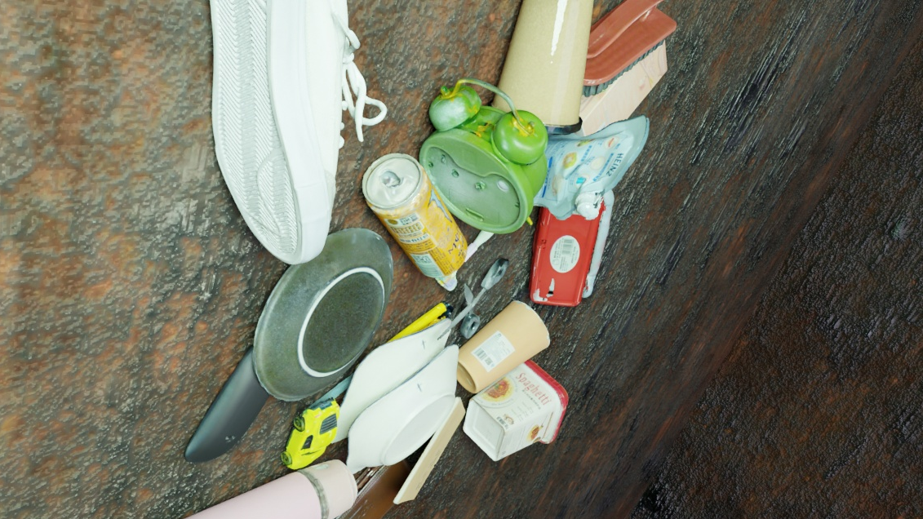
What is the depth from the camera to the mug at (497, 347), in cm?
99.2
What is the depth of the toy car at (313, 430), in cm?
78.9
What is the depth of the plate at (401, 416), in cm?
84.7
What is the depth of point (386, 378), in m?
0.839
